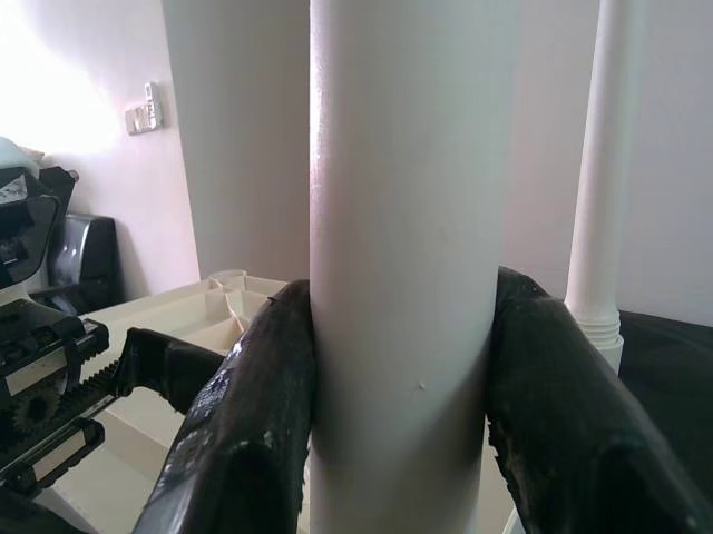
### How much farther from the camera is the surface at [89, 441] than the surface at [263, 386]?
Along the optical axis, the surface at [89, 441] is offset behind the surface at [263, 386] by 10 centimetres.

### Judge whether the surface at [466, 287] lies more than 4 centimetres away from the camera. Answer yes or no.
Yes

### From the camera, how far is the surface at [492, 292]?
The distance from the camera to the surface at [492, 292] comes out to 7 centimetres.

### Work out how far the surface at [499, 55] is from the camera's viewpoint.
The surface at [499, 55] is at a depth of 7 centimetres.

